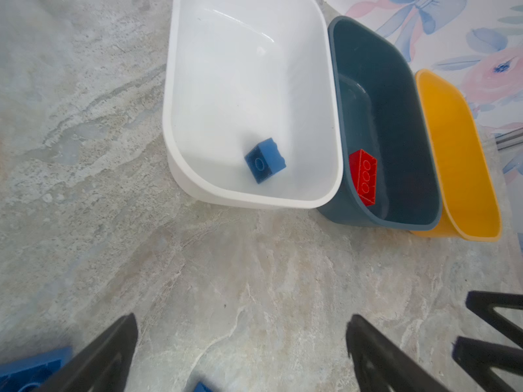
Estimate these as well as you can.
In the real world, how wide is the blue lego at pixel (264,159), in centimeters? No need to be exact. The blue lego at pixel (264,159): about 4cm.
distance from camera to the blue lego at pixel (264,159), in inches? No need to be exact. 9in or so.
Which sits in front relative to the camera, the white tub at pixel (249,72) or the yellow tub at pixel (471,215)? It looks like the white tub is nearer.
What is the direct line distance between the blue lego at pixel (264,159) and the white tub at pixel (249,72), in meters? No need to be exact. roughly 0.12m
